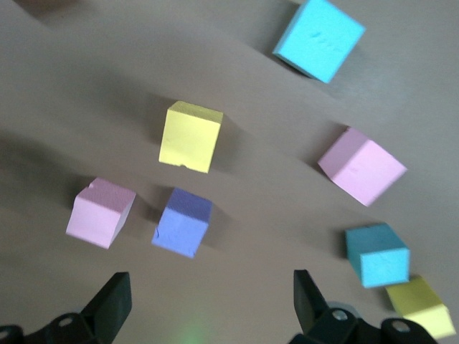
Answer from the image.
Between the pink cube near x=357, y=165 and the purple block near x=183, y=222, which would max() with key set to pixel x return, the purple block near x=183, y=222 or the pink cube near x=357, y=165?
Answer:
The pink cube.
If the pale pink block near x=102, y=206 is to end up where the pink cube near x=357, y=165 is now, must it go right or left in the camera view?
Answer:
Right.
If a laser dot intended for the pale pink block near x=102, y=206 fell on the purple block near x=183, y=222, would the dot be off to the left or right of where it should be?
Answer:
Right.
